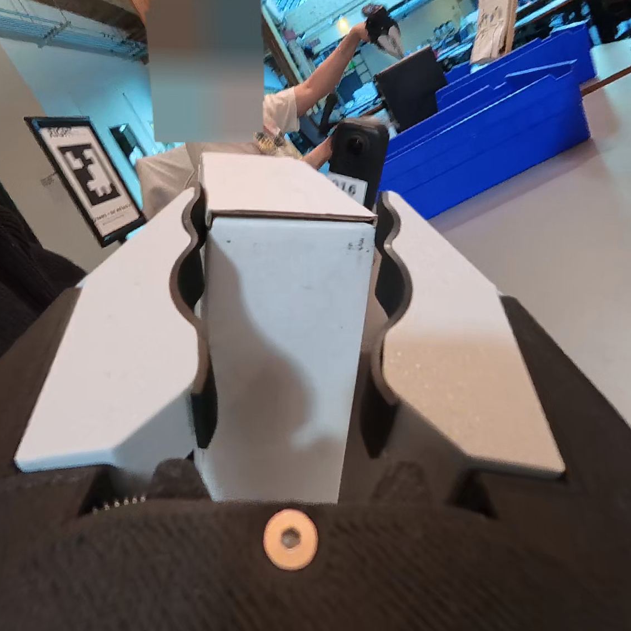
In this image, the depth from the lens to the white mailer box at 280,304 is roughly 0.14 m.
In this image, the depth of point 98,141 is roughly 1.05 m.
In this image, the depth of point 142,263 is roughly 0.10 m.
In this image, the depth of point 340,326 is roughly 0.15 m.
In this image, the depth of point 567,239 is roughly 0.40 m.
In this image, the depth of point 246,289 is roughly 0.13 m.
